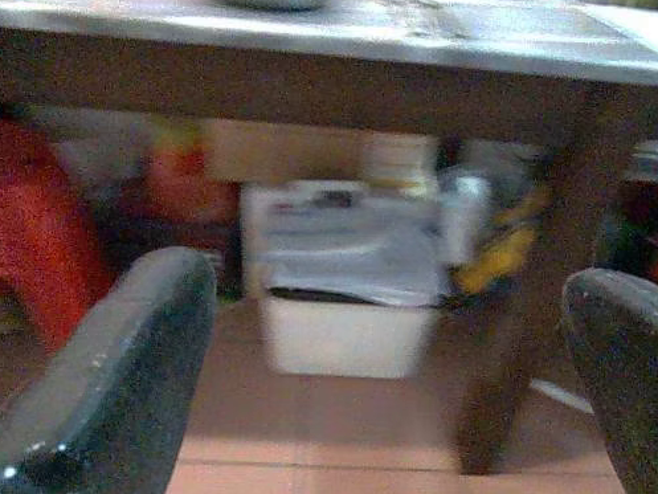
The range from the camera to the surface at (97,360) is 65 mm.
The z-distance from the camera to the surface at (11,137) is 854 mm.
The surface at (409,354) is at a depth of 1036 mm.
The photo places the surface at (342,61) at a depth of 482 mm.
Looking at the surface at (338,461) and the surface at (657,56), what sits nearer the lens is the surface at (657,56).
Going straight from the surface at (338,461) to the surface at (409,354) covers 243 mm.
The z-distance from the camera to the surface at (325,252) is 949 mm.
